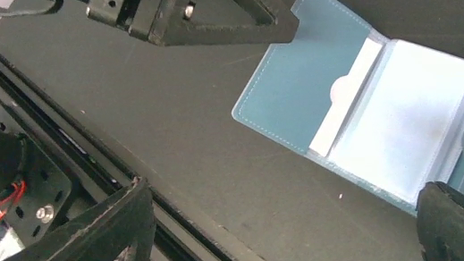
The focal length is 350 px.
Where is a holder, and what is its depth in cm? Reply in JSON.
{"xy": [279, 92], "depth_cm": 23.1}
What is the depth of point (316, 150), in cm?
24.1
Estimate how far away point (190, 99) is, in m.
0.315
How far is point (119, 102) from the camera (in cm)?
35.1
